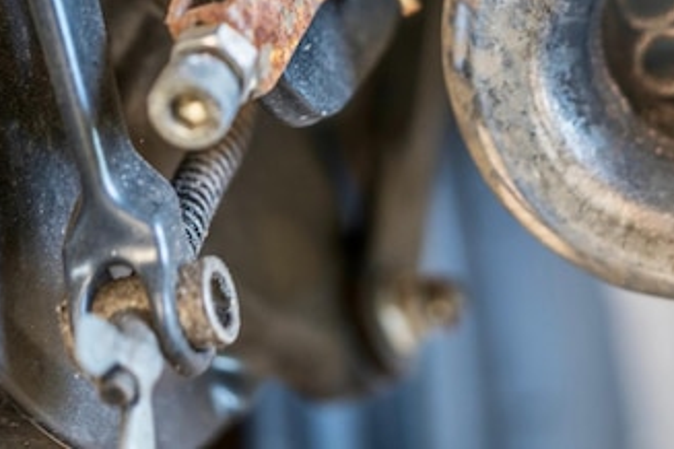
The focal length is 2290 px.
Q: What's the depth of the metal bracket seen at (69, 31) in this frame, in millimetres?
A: Around 362mm.
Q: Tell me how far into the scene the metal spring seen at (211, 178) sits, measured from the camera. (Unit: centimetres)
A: About 39cm.
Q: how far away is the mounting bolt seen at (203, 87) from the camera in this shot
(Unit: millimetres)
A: Estimated at 347mm.
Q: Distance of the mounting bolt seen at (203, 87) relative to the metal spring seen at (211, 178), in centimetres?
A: Just about 5cm.
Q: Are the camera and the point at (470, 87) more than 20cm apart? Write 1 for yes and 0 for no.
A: 1
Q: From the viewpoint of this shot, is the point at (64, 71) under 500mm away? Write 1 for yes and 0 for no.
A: 1
